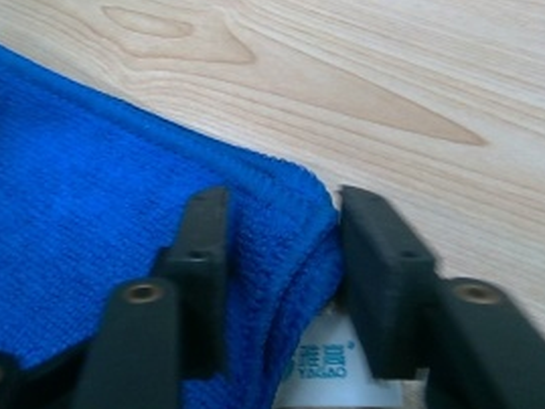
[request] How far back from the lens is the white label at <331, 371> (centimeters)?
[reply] 10.4 cm.
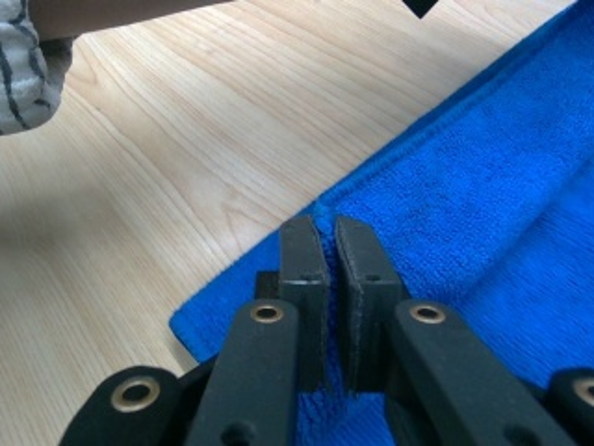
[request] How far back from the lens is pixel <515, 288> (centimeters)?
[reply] 15.6 cm.
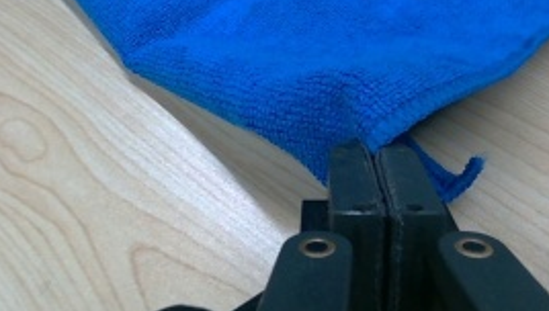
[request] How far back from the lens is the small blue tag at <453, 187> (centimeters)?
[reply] 13.5 cm.
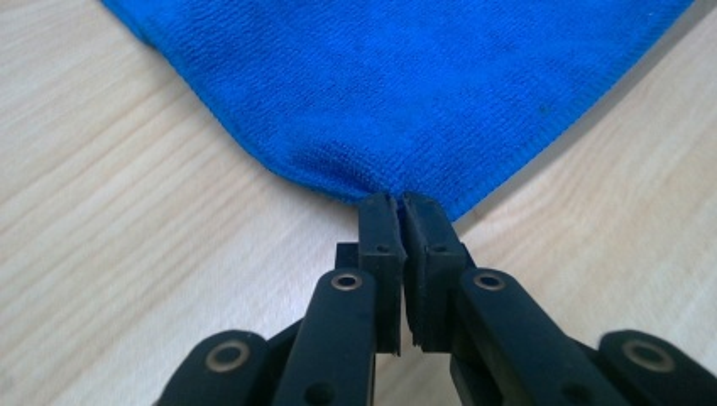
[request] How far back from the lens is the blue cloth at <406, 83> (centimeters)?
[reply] 14.1 cm.
